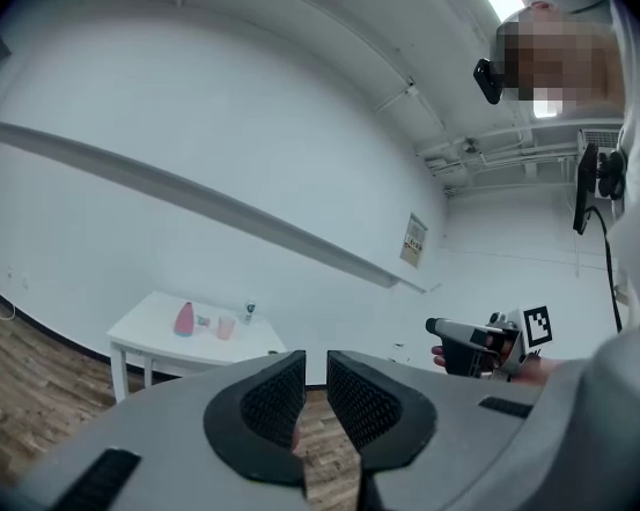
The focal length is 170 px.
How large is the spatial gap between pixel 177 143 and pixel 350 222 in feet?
4.552

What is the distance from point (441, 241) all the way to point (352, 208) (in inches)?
73.15

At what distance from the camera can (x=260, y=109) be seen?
1044 mm

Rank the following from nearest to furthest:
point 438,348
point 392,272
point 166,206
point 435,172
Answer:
1. point 438,348
2. point 166,206
3. point 392,272
4. point 435,172

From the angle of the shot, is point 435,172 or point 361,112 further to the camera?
point 435,172

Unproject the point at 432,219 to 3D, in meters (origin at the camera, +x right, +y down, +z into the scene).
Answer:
(1.583, -0.532, 2.223)

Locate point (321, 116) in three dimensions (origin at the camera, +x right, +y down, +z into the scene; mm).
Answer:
(13, -1192, 1285)

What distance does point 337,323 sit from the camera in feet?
5.491

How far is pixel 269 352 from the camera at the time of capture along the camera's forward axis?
0.791 meters

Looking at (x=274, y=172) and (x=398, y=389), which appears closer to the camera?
(x=398, y=389)

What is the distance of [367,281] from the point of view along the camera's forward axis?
184.7cm

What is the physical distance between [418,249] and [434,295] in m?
0.745

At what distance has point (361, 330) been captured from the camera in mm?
1855

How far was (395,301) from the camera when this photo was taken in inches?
79.25

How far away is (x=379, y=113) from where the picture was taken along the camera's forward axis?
162.6 centimetres

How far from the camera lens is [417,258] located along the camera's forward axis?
6.915 feet

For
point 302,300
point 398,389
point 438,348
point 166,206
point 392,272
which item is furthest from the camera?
point 392,272

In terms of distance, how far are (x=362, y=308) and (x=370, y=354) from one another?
2.257 feet

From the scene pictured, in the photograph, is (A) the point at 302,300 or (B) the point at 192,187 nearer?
(B) the point at 192,187

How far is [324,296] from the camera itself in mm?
1579

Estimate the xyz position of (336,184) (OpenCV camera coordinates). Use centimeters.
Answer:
(13.4, -59.1, 139.9)

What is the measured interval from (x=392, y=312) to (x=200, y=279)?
6.740 feet

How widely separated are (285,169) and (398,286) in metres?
1.776
